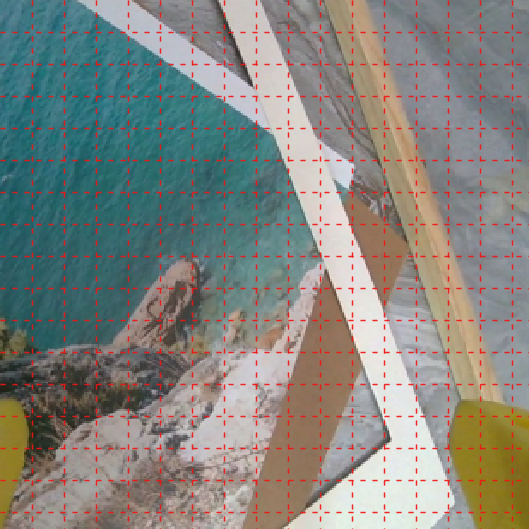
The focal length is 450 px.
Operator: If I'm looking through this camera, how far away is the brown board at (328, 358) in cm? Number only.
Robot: 20.8
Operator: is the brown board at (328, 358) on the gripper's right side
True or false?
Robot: True.
